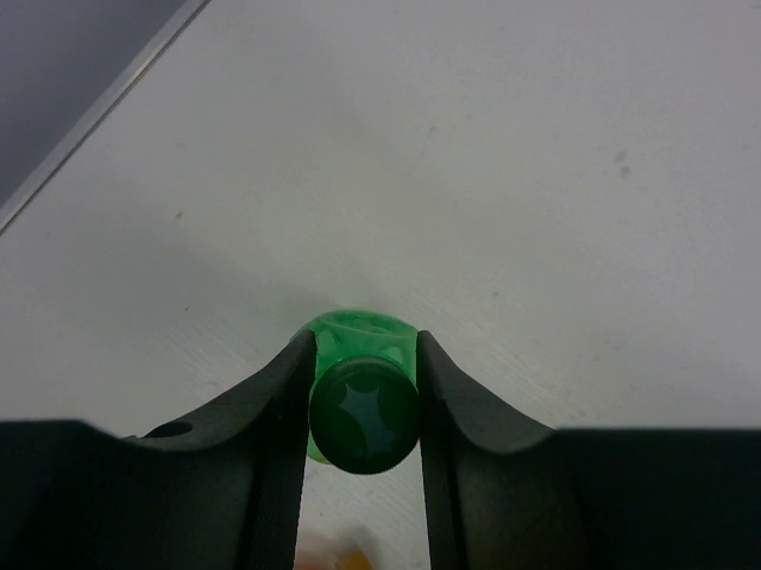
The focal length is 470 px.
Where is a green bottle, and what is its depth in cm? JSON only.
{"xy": [363, 398], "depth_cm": 10.3}
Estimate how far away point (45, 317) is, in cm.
30.3
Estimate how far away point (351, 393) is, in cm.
10.3
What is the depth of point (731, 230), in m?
0.339
